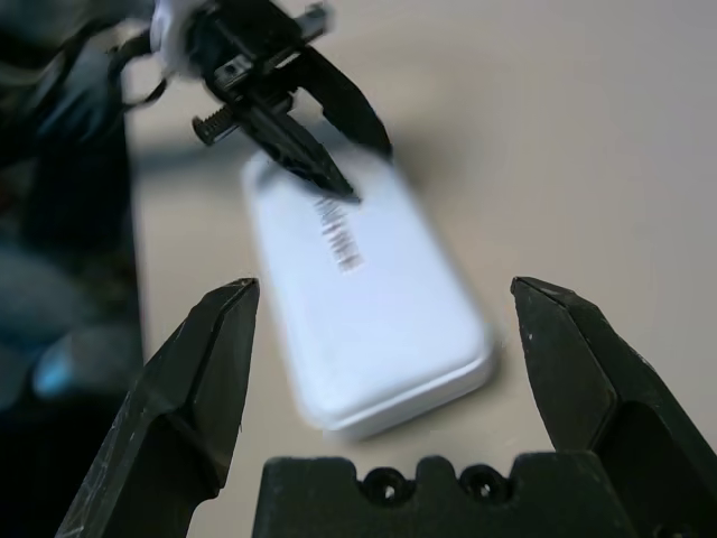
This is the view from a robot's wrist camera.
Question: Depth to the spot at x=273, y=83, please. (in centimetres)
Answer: It's 25.0 cm away.

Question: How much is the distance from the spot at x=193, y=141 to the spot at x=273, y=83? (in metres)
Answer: They're about 0.158 m apart.

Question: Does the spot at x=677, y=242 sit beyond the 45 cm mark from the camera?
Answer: No

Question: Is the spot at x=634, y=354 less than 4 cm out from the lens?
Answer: No

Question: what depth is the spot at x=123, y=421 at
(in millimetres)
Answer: 73 mm, roughly.

